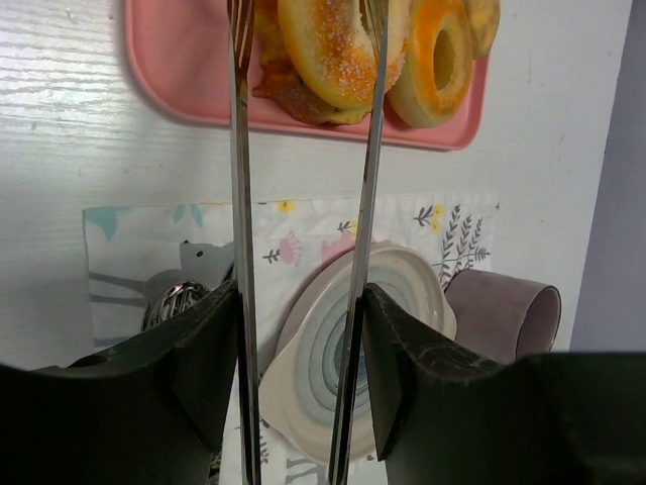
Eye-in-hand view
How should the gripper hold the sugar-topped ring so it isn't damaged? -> Gently, without squeezing hard
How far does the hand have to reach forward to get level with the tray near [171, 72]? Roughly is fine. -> 5 inches
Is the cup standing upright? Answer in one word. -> No
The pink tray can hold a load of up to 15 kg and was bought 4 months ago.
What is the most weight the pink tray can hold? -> 15 kg
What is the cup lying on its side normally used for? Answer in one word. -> Drinking
